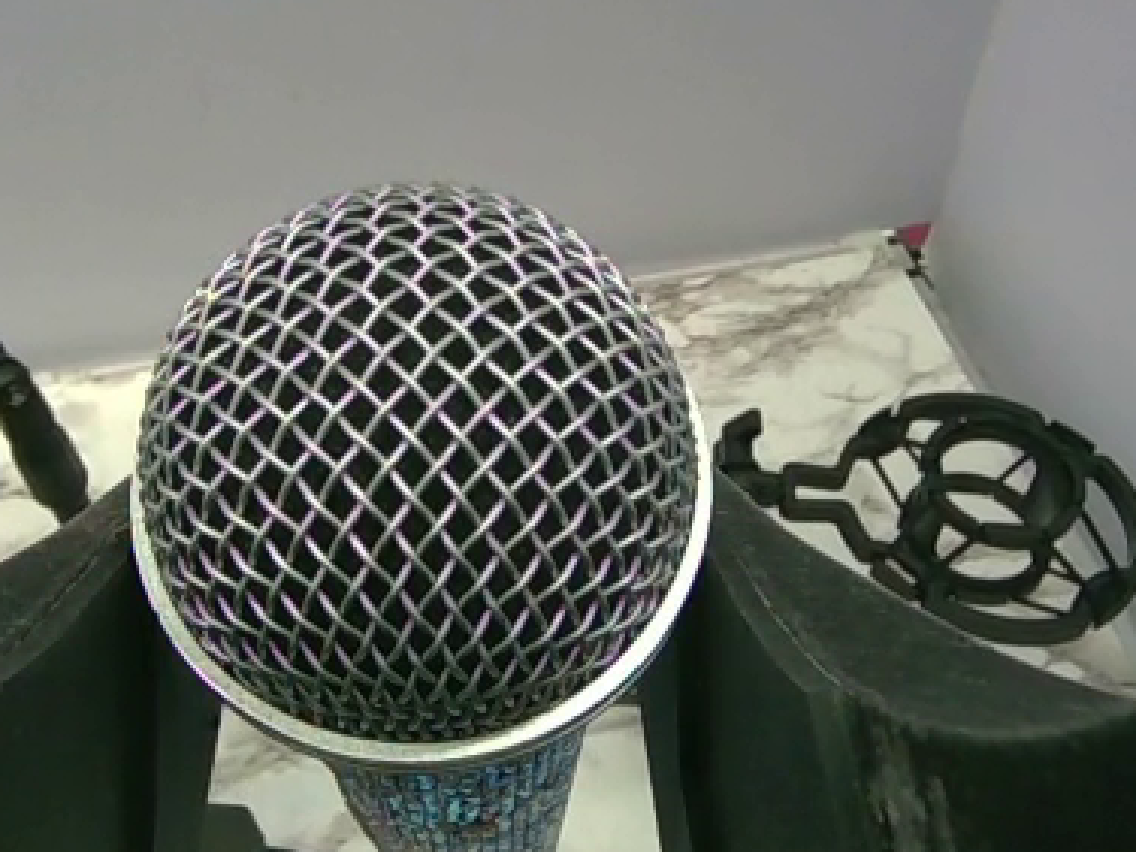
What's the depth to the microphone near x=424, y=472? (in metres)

about 0.091 m

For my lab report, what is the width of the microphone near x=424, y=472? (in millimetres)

about 48 mm

